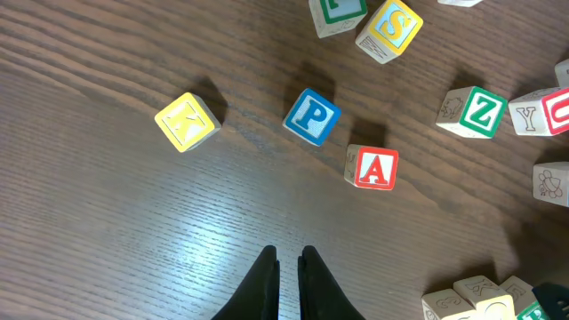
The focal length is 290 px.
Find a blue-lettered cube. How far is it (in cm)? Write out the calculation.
Pixel: (313, 116)
Opposite edges: (293, 105), (331, 130)
Size in the image = sqrt((331 - 293)^2 + (130 - 105)^2) = 45 px
Actual size: about 3.1 cm
Distance from the camera = focal length * actual size / size in the image = 290 * 3.1 / 45 = 20.0 cm
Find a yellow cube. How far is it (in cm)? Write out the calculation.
Pixel: (188, 124)
Opposite edges: (172, 102), (202, 142)
Size in the image = sqrt((202 - 172)^2 + (142 - 102)^2) = 50 px
Actual size: about 3.3 cm
Distance from the camera = focal length * actual size / size in the image = 290 * 3.3 / 50 = 19.1 cm
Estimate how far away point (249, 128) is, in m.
0.226
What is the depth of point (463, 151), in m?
0.240
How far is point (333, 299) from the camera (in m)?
0.062
